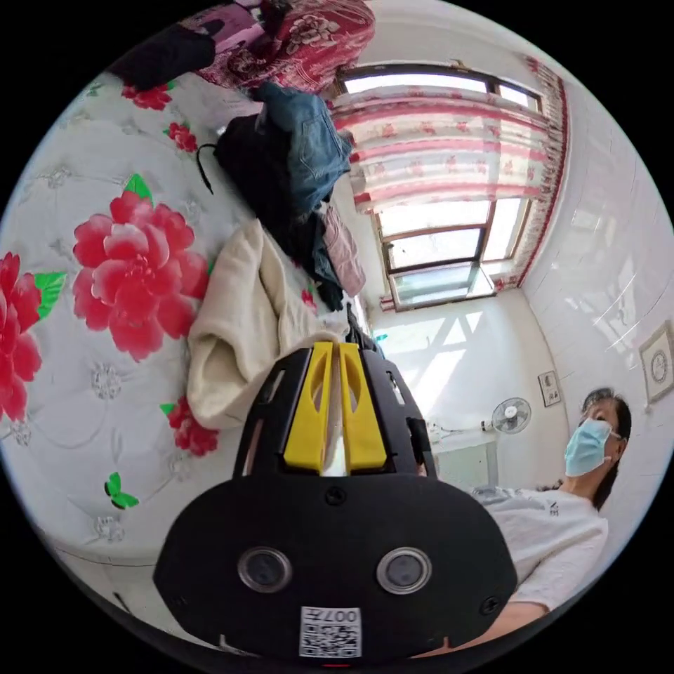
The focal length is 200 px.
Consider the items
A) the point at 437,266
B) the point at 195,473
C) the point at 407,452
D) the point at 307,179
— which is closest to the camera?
the point at 407,452

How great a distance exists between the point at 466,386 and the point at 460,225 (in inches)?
86.36

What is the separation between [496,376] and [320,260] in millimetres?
2799

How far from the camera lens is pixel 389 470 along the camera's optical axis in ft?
0.195

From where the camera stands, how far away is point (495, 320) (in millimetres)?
2451

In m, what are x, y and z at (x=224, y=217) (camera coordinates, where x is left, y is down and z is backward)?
(0.229, -0.249, -0.309)

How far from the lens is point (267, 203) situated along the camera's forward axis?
38.8 centimetres

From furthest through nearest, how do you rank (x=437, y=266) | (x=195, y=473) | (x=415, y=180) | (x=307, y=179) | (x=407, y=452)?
(x=437, y=266) > (x=415, y=180) > (x=307, y=179) > (x=195, y=473) > (x=407, y=452)

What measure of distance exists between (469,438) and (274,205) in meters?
2.897

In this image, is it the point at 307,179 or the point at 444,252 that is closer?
the point at 307,179

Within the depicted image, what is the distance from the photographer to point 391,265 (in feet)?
9.187

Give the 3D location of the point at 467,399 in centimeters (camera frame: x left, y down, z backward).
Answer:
(-171.7, 75.0, -222.2)

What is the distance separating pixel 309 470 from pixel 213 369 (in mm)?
250

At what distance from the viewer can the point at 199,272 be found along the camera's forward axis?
9.81 inches

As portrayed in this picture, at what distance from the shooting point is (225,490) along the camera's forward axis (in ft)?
0.142

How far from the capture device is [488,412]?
2037mm

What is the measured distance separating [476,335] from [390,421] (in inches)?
124.19

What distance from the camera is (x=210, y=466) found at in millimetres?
202

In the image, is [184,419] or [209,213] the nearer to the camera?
[184,419]

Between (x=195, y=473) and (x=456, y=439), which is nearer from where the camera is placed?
(x=195, y=473)

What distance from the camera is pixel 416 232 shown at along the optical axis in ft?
7.337

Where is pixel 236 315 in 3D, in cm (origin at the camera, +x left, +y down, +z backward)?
(14.1, -3.7, -25.0)

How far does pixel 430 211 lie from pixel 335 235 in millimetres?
2150
